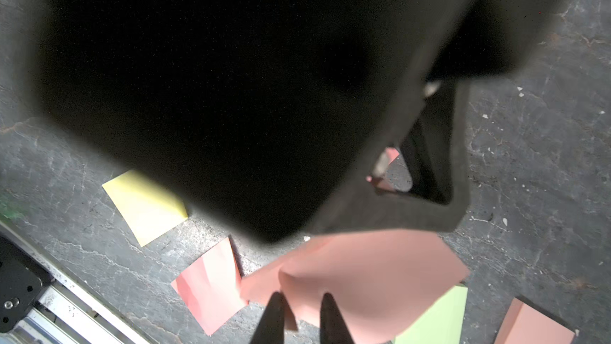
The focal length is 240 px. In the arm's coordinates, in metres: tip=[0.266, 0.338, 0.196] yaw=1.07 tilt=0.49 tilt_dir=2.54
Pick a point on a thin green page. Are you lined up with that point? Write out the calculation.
Thin green page: pixel (434, 334)
Spot straight below the gripper: (297, 218)
Gap right in the picture ≈ 0.164 m
Gap up in the picture ≈ -0.125 m
Picture right, in the arm's axes = (cos(yaw), sin(yaw)) = (cos(1.07), sin(1.07)) = (0.480, 0.877)
Picture up, in the arm's axes = (-sin(yaw), cos(yaw)) = (-0.877, 0.480)
Move = gap right × picture right + gap up × picture up = 0.164 × (0.480, 0.877) + (-0.125) × (-0.877, 0.480) = (0.188, 0.084) m
New position = tip + move = (0.266, 0.338) + (0.188, 0.084) = (0.454, 0.422) m
Distance to move = √(0.188² + 0.084²) = 0.206 m
Lined up (within 0.02 m)? 0.206 ≥ 0.02, so no
